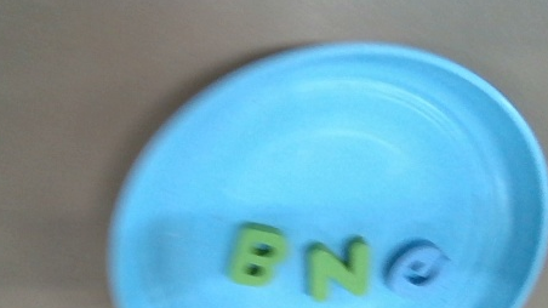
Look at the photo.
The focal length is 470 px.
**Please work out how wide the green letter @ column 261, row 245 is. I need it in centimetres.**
2.2 centimetres

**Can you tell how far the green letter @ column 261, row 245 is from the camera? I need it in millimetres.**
229 millimetres

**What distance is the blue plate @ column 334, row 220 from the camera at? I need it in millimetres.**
227 millimetres

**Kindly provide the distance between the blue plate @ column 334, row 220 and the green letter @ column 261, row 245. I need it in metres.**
0.037 metres

